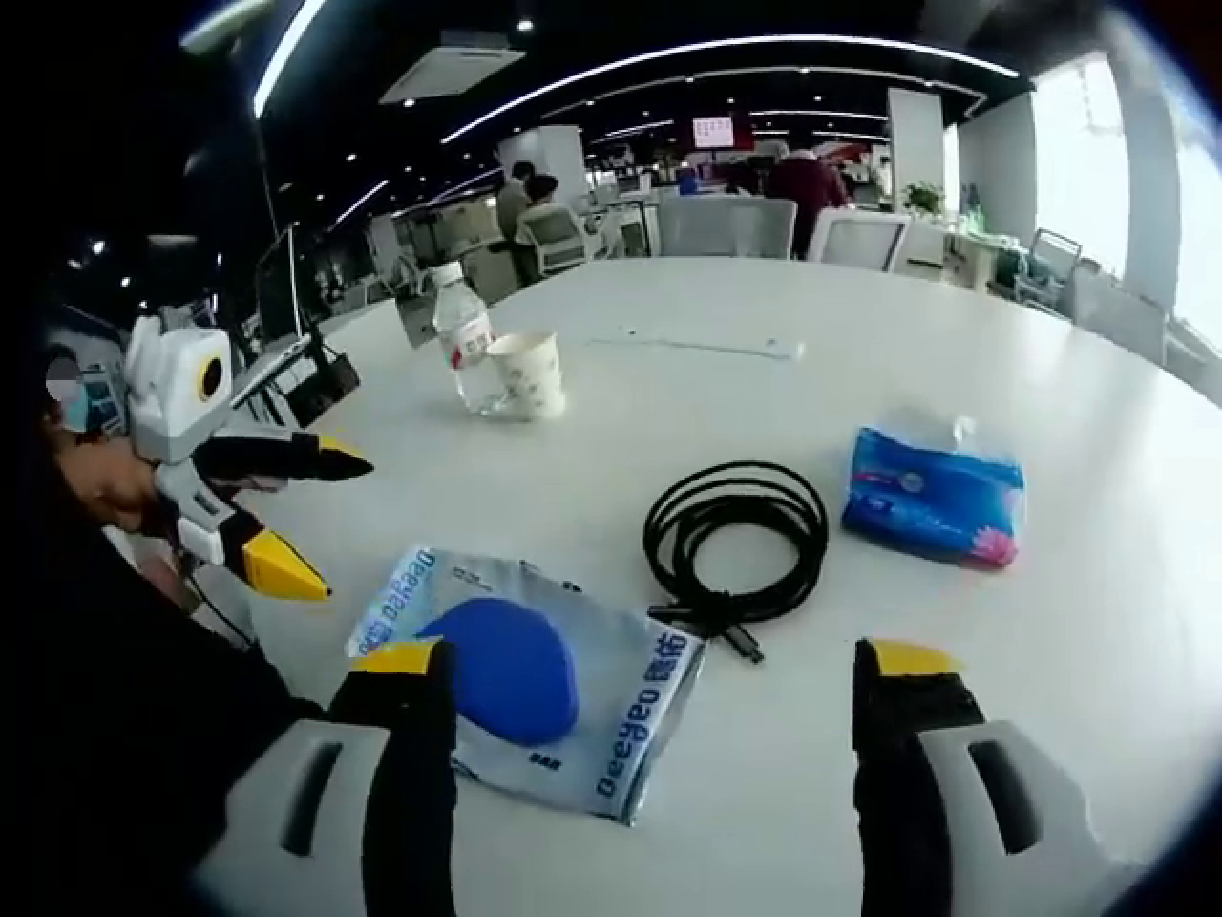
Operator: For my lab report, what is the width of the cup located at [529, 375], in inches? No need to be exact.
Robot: 2
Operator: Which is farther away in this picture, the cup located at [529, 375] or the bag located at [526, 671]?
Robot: cup
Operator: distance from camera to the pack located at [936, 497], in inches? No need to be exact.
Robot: 9
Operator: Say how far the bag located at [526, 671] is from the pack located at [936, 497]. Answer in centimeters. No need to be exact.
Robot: 28
